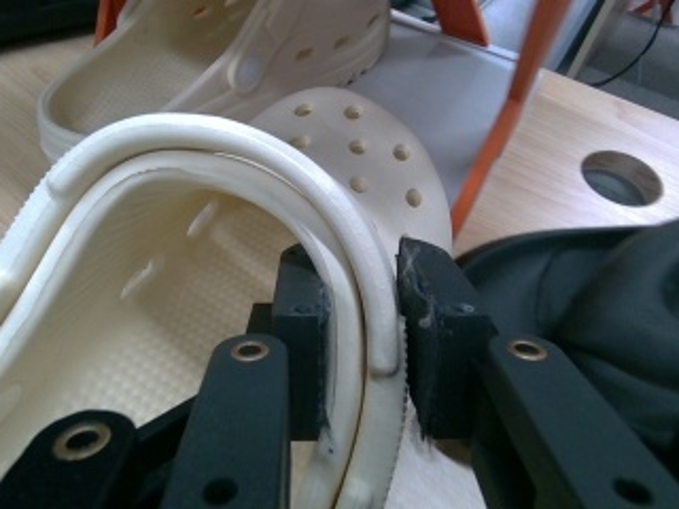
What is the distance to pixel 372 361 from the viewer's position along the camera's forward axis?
89mm

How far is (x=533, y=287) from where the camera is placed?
0.22 meters

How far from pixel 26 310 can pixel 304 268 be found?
0.06 m

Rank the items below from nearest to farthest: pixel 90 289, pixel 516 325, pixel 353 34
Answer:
pixel 90 289, pixel 516 325, pixel 353 34

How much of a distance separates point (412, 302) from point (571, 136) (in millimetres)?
288

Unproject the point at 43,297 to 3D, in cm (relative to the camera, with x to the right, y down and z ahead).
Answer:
(-6.7, 1.0, 10.1)

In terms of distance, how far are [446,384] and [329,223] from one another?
38 millimetres

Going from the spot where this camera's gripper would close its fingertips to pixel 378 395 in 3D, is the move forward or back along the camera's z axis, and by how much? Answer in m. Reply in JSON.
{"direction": "back", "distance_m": 0.025}

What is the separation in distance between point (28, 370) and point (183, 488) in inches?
3.40

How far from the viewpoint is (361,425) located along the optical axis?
3.40 inches

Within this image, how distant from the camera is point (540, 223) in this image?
274mm

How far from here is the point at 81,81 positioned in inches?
9.25

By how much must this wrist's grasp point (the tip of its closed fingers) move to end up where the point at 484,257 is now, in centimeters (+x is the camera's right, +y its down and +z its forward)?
(6.5, -0.5, 11.3)

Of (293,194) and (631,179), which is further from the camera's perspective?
(631,179)

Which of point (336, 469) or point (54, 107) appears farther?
point (54, 107)

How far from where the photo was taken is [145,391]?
15.2 centimetres

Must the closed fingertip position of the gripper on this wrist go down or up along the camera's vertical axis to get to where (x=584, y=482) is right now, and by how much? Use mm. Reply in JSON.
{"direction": "down", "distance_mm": 18}

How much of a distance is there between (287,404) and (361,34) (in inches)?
11.86

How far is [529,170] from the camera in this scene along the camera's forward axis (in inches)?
11.76

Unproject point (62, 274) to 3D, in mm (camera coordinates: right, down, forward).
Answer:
(-63, 5, 103)

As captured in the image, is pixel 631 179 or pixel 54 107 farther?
pixel 631 179

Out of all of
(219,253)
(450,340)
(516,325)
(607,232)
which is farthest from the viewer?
(607,232)

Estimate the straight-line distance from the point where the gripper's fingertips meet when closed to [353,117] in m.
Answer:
0.09

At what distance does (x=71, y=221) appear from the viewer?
0.10m

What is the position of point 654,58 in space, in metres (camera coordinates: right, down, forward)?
(1.082, -0.676, 1.612)

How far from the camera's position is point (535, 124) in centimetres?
32.5

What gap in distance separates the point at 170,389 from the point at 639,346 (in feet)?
0.56
